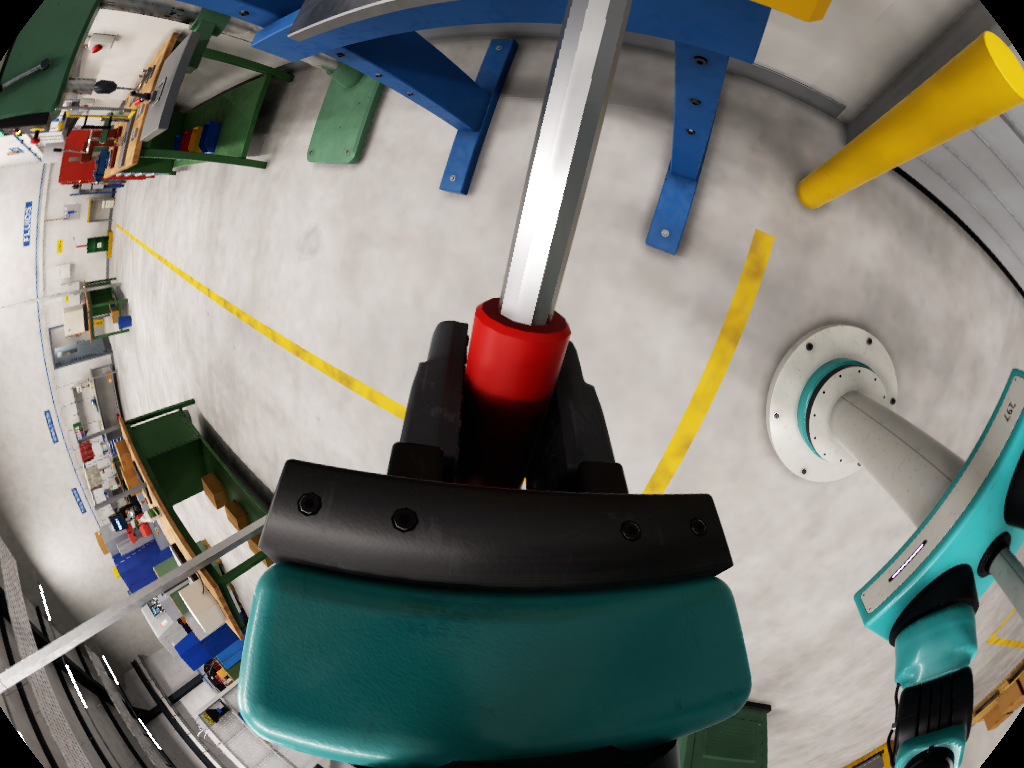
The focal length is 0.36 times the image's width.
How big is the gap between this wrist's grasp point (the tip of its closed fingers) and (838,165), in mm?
1007

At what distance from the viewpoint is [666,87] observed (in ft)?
2.789

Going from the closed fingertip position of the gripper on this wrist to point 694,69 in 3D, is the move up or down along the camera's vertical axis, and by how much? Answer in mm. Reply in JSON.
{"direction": "up", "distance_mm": 475}

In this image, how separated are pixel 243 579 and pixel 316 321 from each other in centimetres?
467.0

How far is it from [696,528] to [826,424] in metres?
1.170

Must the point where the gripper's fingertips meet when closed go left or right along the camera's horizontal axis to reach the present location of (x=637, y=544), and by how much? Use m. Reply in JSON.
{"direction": "right", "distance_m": 0.030}

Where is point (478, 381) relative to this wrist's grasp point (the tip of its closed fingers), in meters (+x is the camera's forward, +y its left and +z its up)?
(-0.039, 0.003, -0.004)

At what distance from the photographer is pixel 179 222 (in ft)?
7.534

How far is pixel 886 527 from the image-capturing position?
0.837 meters

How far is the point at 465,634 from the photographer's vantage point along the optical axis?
4.6cm

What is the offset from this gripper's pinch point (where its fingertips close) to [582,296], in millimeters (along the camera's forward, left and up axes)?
(1023, -236, 281)

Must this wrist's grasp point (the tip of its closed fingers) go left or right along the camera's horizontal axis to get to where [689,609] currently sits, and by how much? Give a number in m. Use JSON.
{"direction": "right", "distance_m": 0.039}

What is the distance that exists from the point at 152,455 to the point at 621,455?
3504 millimetres

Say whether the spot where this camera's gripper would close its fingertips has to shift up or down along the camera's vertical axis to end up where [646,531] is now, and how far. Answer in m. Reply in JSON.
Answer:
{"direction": "down", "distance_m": 0.035}

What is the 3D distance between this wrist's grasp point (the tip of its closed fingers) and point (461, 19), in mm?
581

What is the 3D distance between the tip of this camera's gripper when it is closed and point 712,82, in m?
0.616

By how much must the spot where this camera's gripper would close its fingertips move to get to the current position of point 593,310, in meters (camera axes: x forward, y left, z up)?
(1.020, -0.270, 0.234)

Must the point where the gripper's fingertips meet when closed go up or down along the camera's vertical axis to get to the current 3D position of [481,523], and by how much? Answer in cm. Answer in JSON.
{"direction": "down", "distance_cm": 3.0}

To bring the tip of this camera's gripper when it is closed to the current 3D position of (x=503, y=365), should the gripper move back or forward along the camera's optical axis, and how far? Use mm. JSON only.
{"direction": "back", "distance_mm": 45}

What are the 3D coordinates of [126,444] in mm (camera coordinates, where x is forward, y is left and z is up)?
(1924, 3470, -545)
